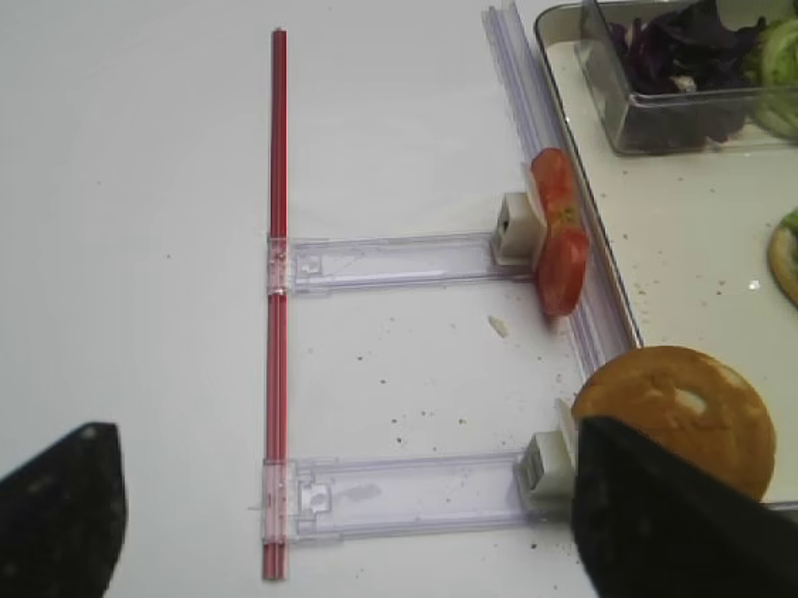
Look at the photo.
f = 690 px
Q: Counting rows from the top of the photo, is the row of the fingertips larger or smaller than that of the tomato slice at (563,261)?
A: Larger
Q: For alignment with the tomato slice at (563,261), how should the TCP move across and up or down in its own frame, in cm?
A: Right 11.1 centimetres / down 3.6 centimetres
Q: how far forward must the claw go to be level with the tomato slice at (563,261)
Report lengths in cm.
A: Approximately 23.2 centimetres
